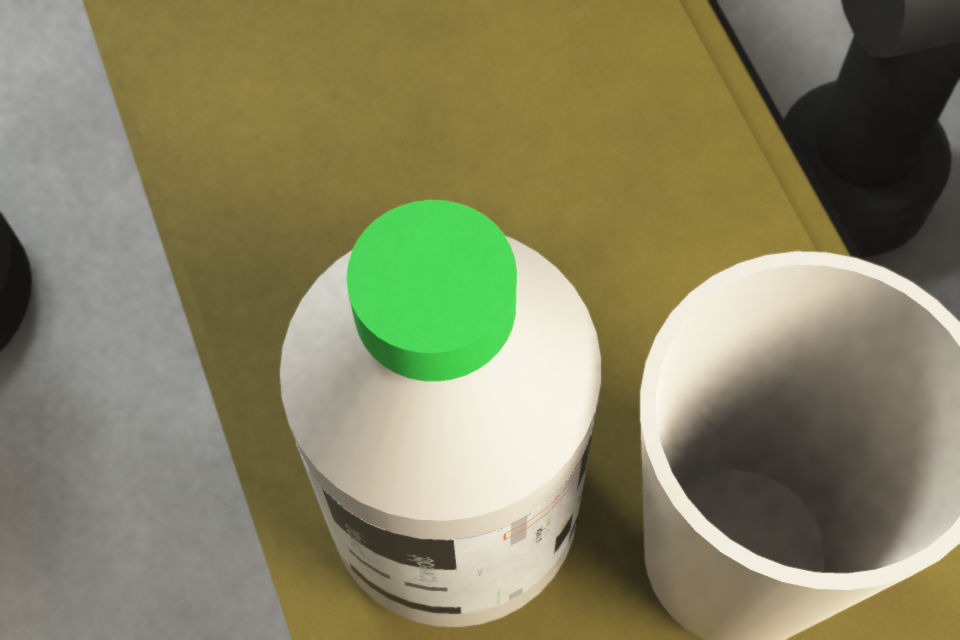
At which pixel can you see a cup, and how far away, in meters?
(797, 443), 0.347 meters

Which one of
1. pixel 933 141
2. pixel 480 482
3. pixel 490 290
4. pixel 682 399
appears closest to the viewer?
pixel 490 290

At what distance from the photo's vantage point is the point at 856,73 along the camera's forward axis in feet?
1.660

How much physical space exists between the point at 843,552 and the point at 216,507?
0.273 metres

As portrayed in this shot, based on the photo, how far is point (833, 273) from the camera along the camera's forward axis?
0.285 meters

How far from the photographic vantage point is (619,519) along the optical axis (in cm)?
36.7

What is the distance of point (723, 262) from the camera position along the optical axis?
0.398 m

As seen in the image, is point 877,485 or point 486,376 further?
point 877,485

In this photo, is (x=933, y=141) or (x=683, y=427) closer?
(x=683, y=427)

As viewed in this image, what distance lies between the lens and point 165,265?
583 millimetres

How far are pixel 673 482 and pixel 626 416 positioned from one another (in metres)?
0.115

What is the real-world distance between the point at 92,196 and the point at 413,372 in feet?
1.260

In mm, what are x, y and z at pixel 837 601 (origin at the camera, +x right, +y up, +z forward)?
(69, -54, 272)

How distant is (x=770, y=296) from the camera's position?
0.960 ft

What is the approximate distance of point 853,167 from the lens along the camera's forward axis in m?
0.545

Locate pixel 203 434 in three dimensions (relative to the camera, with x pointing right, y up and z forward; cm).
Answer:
(-10.8, -4.5, 55.2)

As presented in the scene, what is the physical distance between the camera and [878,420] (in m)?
0.314
